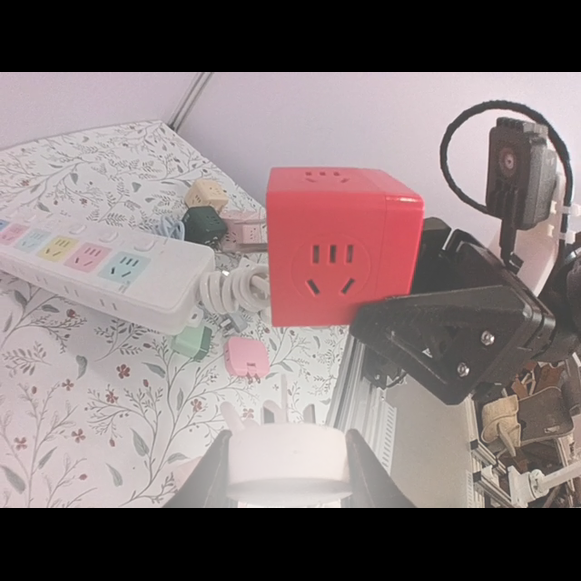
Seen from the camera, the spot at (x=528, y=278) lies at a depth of 13.6 centimetres.
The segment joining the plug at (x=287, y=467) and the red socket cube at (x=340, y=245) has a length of 7.6 centimetres.
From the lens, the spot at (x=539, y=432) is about 128.5 centimetres away.
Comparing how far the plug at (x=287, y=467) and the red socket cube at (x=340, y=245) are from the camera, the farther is the red socket cube.
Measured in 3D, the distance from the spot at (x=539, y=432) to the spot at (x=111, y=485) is 210.5 centimetres.
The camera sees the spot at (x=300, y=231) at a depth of 10.7 centimetres.
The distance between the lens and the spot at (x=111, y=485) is 22.4 centimetres.
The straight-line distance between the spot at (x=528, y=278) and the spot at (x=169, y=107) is 85.7 centimetres.
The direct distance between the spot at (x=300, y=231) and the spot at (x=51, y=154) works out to 55.5 centimetres.
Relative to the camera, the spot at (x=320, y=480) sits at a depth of 6.5 centimetres.
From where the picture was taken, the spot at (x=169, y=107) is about 69.3 centimetres away.
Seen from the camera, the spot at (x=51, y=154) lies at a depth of 40.1 centimetres.
